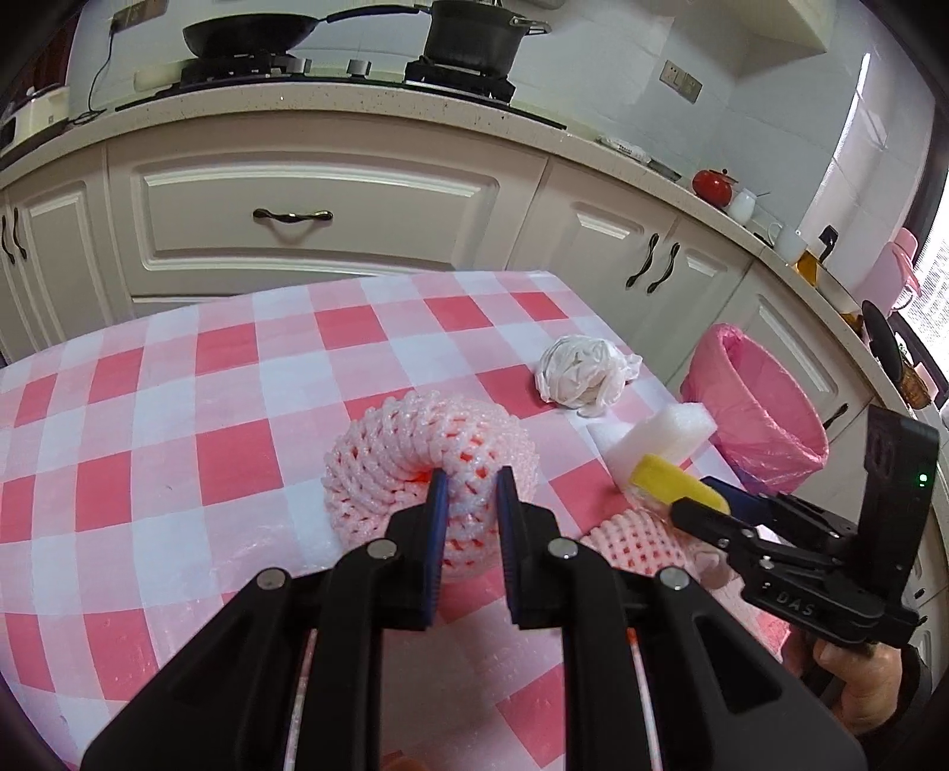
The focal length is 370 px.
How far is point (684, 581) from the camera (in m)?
0.065
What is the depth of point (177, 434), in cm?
19.2
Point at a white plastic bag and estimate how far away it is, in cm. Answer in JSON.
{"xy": [581, 373], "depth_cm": 27.8}
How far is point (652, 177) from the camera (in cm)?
47.6
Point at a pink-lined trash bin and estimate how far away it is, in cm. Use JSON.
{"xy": [772, 437], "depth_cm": 29.3}
